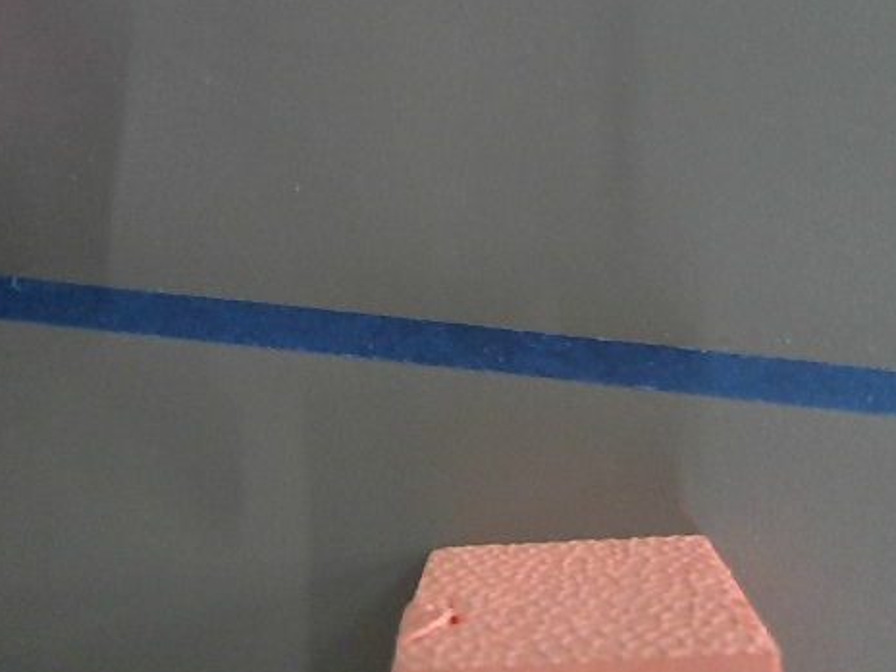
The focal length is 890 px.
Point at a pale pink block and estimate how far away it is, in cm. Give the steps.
Location: (640, 619)
Edges: (403, 618), (758, 618)
Span in pixels = 758 - 403 = 355 px
Physical span ≈ 6.0 cm
Distance from the camera = focal length * physical span / span in pixels = 890 * 6.0 / 355 = 15.0 cm
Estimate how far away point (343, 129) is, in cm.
19.9
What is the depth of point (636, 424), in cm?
19.5
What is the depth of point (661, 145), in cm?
19.7
